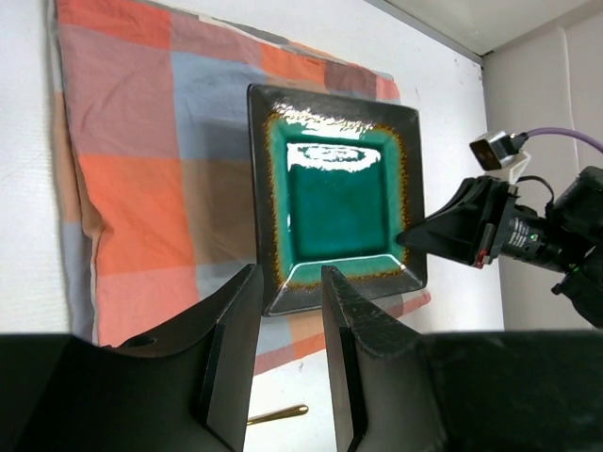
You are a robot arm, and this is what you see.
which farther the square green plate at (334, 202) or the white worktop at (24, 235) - The square green plate.
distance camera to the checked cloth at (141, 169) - 32.0 centimeters.
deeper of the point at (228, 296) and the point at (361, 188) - The point at (361, 188).
